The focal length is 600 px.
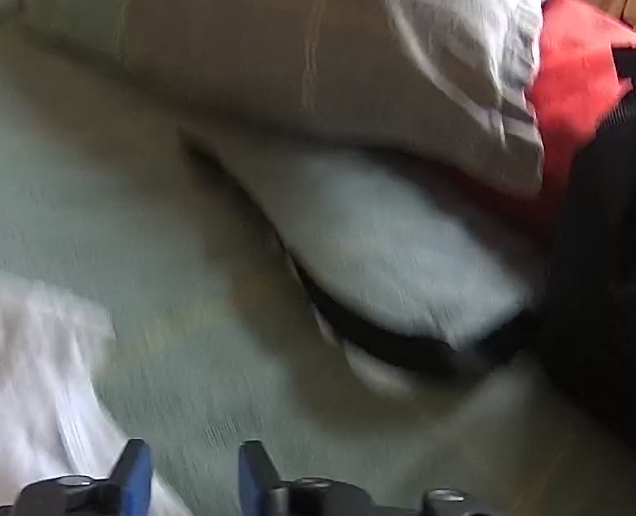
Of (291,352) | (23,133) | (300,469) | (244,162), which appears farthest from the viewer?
(244,162)

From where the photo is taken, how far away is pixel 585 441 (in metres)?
0.279

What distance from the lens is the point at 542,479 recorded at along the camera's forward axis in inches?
9.82

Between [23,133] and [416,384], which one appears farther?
[23,133]

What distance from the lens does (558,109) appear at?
455 millimetres

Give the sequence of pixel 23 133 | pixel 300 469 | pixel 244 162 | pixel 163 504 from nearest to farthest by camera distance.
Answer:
pixel 163 504 → pixel 300 469 → pixel 23 133 → pixel 244 162

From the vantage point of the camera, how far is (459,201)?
0.425m

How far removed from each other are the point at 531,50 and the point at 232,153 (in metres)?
0.227

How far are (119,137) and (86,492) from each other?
293mm

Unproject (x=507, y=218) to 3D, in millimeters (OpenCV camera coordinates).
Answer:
(138, -30, 424)

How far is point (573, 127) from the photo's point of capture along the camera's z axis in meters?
0.437

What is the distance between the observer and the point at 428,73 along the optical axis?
1.099 ft

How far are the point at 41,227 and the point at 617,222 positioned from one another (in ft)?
0.871

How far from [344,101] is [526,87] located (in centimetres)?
12.2

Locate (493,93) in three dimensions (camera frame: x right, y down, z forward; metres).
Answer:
(0.106, -0.096, 0.339)

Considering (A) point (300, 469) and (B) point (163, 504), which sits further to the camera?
(A) point (300, 469)

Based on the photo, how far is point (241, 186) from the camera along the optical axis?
33.7 cm

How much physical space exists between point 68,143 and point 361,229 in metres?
0.175

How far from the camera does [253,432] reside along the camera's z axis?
8.48 inches

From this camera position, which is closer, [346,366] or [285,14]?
[346,366]

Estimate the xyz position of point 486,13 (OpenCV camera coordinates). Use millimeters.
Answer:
(121, -166, 381)

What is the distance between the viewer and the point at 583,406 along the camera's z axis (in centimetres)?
29.5
